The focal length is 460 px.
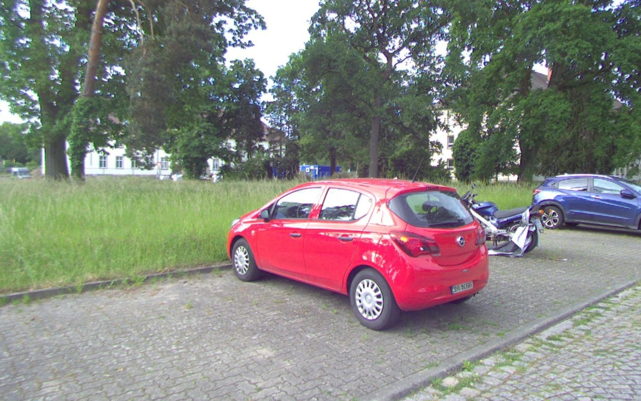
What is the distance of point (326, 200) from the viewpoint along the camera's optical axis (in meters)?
5.55

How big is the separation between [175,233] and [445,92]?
2196cm

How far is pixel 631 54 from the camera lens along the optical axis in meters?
26.9

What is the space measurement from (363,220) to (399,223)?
0.44 metres

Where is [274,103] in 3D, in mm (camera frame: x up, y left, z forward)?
(10569, 5165, 51809)

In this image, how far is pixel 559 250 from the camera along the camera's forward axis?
8.99 m

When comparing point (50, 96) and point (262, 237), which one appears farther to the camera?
point (50, 96)

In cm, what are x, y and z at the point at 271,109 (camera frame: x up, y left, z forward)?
(960, 528, 5007)

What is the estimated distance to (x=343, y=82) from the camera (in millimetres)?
26381

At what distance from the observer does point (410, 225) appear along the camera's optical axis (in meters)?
4.62

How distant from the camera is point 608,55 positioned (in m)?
27.6

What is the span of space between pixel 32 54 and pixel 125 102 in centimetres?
491

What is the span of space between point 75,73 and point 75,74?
0.27m

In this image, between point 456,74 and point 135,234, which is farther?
point 456,74

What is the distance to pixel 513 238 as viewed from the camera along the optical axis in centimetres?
898

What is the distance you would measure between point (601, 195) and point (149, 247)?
11.4 m

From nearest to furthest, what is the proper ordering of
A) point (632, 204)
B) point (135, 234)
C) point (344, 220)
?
point (344, 220)
point (135, 234)
point (632, 204)

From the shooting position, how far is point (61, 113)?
26234 mm

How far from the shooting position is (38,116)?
25152 millimetres

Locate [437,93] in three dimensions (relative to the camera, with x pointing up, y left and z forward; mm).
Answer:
(7130, -8094, 31373)

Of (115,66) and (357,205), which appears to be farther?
(115,66)

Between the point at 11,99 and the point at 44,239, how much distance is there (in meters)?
25.6

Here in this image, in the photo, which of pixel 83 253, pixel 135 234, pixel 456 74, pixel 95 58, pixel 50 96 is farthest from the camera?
pixel 456 74
